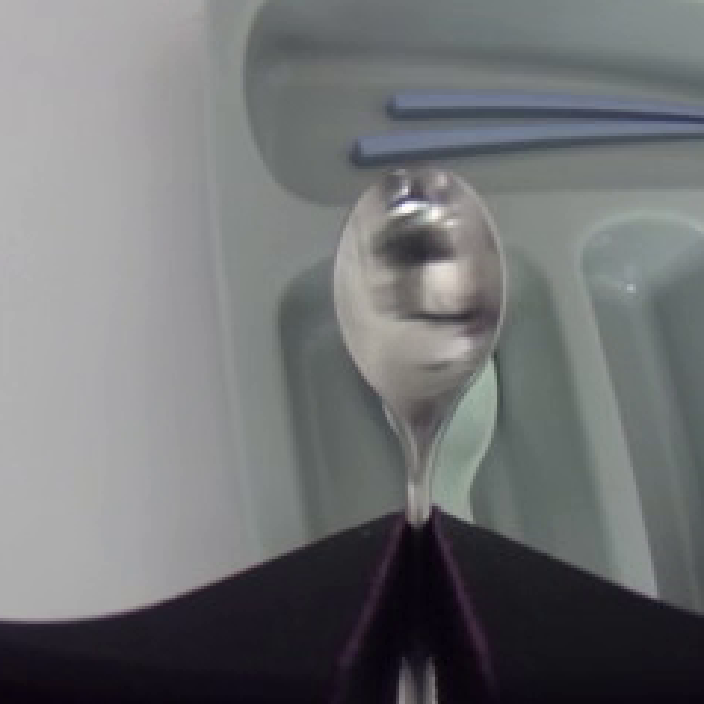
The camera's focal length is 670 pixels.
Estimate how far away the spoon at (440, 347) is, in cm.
10.2
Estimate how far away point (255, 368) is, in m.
0.123
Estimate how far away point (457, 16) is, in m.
0.179
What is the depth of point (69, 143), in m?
0.160
